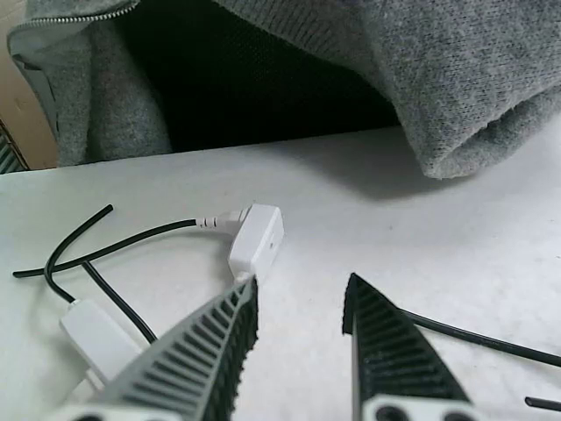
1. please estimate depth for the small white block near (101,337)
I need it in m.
~0.195 m
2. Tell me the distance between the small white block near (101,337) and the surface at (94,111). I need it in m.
~0.218 m
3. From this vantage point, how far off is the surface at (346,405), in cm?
~18.4 cm
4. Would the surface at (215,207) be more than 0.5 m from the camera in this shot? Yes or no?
no
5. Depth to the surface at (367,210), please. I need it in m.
~0.266 m
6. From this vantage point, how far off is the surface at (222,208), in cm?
~28.9 cm
